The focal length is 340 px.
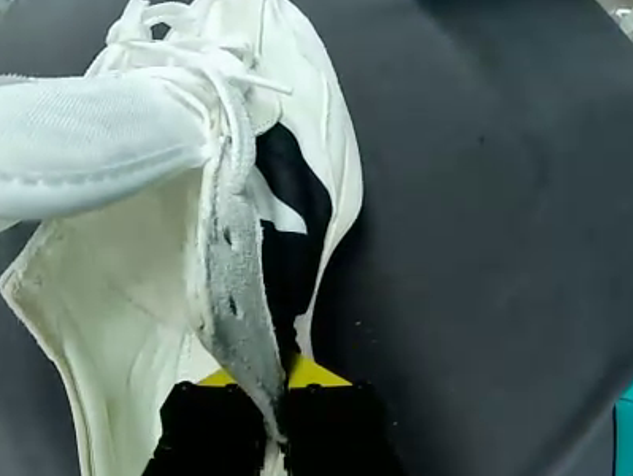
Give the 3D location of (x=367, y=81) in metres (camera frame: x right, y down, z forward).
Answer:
(0.039, -0.112, 0.220)

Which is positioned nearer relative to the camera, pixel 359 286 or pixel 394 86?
pixel 359 286

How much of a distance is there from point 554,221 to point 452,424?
0.486 feet

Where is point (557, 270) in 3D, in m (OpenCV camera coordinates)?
(0.164, 0.023, 0.182)

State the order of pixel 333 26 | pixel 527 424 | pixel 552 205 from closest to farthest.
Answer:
1. pixel 527 424
2. pixel 552 205
3. pixel 333 26

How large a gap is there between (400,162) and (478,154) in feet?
0.188

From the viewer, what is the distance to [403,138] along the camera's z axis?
209mm

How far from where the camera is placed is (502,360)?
0.570 feet

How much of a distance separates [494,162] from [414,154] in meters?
0.058

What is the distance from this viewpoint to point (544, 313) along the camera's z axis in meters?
0.177

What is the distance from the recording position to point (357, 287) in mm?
190

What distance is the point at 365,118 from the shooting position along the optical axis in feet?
0.701

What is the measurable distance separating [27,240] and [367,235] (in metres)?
0.285

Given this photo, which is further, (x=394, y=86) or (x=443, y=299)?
(x=394, y=86)

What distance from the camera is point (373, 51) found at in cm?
22.7

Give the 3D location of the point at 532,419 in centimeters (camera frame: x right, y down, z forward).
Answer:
(14.7, 11.9, 16.2)

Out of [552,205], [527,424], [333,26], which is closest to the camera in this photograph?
[527,424]

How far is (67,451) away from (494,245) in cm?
35.3

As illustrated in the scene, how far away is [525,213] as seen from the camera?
192 millimetres

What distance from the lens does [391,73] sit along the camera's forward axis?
22.1 centimetres

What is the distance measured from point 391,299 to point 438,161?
0.093 m

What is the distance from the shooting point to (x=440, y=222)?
0.195 m

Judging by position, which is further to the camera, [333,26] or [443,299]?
[333,26]
